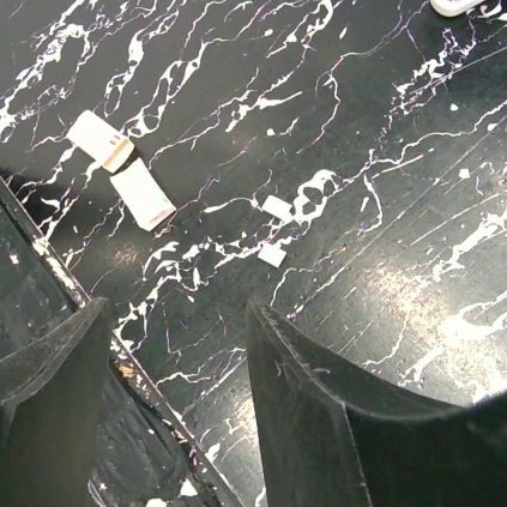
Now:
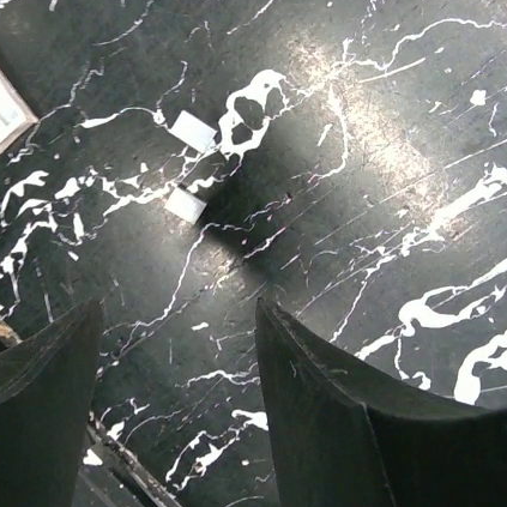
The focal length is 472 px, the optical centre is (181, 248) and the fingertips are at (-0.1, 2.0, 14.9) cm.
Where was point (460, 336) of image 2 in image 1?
[499, 344]
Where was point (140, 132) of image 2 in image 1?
[242, 212]
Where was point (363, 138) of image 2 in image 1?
[391, 204]
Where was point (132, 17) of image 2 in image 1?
[239, 149]
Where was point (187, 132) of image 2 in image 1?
[273, 208]
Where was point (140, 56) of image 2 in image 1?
[243, 169]
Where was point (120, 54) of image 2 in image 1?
[231, 169]
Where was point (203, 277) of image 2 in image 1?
[285, 308]
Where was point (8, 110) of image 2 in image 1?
[160, 201]
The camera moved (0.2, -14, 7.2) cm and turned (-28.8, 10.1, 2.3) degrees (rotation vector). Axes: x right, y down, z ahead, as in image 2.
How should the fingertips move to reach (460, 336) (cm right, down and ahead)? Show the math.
Same point in image 1: (499, 344)
Lens distortion: small
With the camera's turn undone = (499, 344) rotated by (28.8, -10.1, -2.3) degrees = (395, 92)
Disparity in y = 92 - 336 = -244 px
Pixels from centre = 92 - 248 = -156 px
Depth = (focal length * move down - pixels from centre * move ahead) / disparity = (472 * (-14) - (-156) * 7.2) / (-244) = (-6608 - (-1123.2)) / (-244) = -5484.8 / (-244) = 22.5 cm
Right of the camera ≈ 13.5 cm
Down from the camera ≈ 4.3 cm
From the fingertips = (right, down, depth) - fingertips = (13.5, 4.3, 22.5) - (-0.1, 2.0, 14.9) = (13.6, 2.3, 7.6) cm
Between the fingers? no
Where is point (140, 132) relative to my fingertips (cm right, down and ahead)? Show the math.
Same point in image 1: (242, 212)
Lens distortion: small
With the camera's turn undone = (242, 212) rotated by (28.8, -10.1, -2.3) degrees = (153, -61)
Disparity in y = -61 - 132 = -193 px
Pixels from centre = -61 - 248 = -309 px
Depth = (focal length * move down - pixels from centre * move ahead) / disparity = (472 * (-14) - (-309) * 7.2) / (-193) = (-6608 - (-2224.8)) / (-193) = -4383.2 / (-193) = 22.7 cm
Right of the camera = (x - centre x) * depth / focal length = (140 - 181) * 22.7 / 472 = -2.0 cm
Down from the camera = (y - centre y) * depth / focal length = (132 - 248) * 22.7 / 472 = -5.6 cm
From the fingertips = (right, down, depth) - fingertips = (-2.0, -5.6, 22.7) - (-0.1, 2.0, 14.9) = (-1.9, -7.6, 7.8) cm
Between the fingers? no
